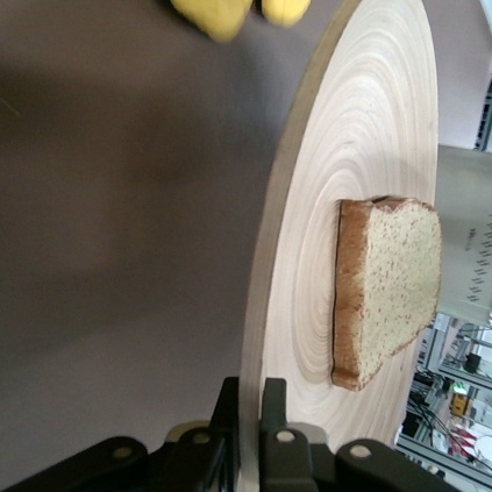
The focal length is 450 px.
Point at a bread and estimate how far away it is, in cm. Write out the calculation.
Position in the image: (385, 287)
Edges: (383, 363), (391, 196)
Size in pixels = √((391 - 383)² + (363 - 196)²) = 167 px
Physical size ≈ 9.9 cm
Distance from the camera = focal length · physical size / size in pixels = 450 · 9.9 / 167 = 26.7 cm
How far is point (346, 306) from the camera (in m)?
0.238
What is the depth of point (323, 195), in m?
0.210
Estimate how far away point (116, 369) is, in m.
0.253
